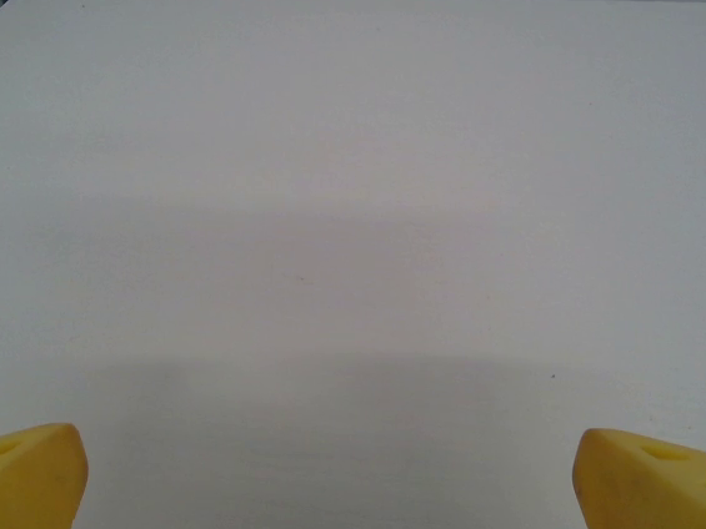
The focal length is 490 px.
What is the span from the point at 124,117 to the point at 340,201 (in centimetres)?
13.0

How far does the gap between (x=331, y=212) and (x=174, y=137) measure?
9.6cm

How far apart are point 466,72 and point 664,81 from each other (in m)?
0.118

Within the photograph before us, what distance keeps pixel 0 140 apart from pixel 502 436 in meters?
0.268

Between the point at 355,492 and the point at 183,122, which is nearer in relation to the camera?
the point at 355,492

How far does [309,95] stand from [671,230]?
0.626ft

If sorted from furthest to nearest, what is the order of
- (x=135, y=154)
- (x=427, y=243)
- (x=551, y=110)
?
(x=551, y=110) → (x=135, y=154) → (x=427, y=243)

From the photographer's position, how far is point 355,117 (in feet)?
0.863

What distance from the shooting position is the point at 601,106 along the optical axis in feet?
0.918

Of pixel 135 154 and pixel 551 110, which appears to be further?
pixel 551 110

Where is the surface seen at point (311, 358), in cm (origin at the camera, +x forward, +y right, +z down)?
(17.1, -1.5, 3.3)

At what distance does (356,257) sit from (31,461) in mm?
141

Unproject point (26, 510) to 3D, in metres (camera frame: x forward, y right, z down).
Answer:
(0.074, -0.051, 0.039)

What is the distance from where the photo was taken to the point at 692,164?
0.251m

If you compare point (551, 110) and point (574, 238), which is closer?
point (574, 238)

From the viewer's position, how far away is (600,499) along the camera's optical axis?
0.089 m

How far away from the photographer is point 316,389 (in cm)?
16.3

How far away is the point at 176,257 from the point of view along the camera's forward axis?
196 mm

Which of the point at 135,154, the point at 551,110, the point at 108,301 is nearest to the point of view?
the point at 108,301

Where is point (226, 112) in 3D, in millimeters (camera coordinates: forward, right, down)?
(261, -68, -81)

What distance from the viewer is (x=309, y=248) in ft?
0.665

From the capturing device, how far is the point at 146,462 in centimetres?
14.5

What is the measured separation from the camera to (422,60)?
1.000 feet
